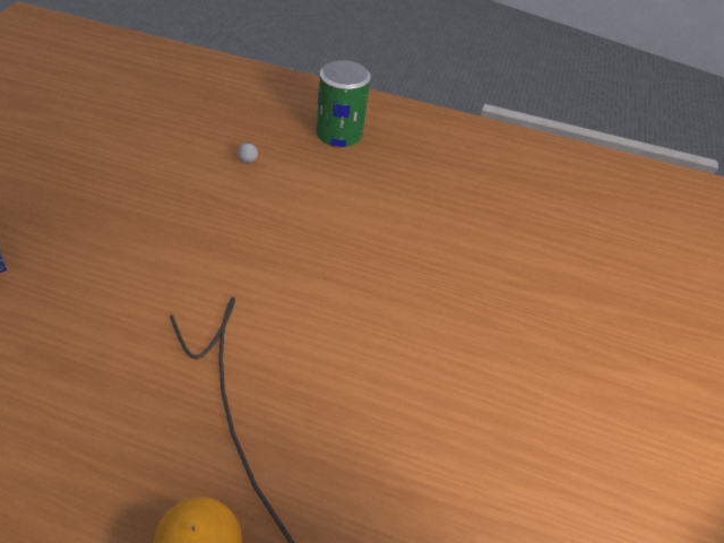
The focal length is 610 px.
(1) How far away from the viewer does the surface at (377, 79) sit?
Solution: Depth: 112.1 in.
(2) hey which is further back, the can near (342, 103) or the surface at (377, 338)
Solution: Farther: the can near (342, 103)
(3) depth from camera for the surface at (177, 528)
Solution: 18.8 in or so.
(4) Can you tell how far the surface at (247, 472) is from the camera?
Solution: The surface at (247, 472) sits about 22.9 in away.
(5) whether the surface at (654, 492) is farther from the viewer than the surface at (368, 79)
Reply YES or NO.
Solution: NO
